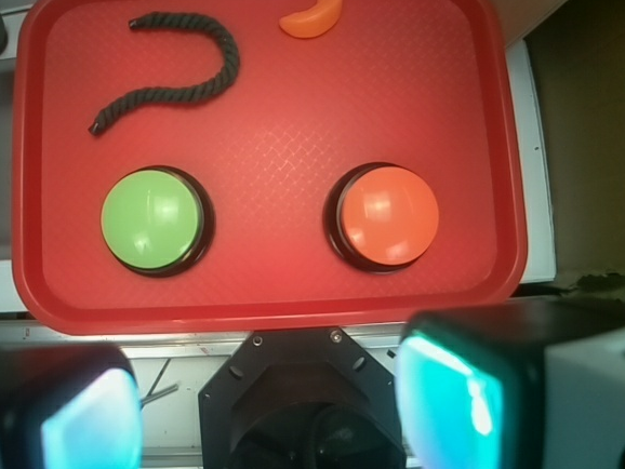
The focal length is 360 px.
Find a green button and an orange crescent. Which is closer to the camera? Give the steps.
Green button: pixel (154, 222), depth ≈ 24.4 cm
Orange crescent: pixel (313, 17), depth ≈ 28.5 cm
Comparison: 24.4 < 28.5
Answer: green button
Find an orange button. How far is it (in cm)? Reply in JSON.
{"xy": [386, 215], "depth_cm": 25.4}
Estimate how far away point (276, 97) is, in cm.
28.9
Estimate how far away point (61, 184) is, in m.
0.281
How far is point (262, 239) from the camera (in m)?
0.281
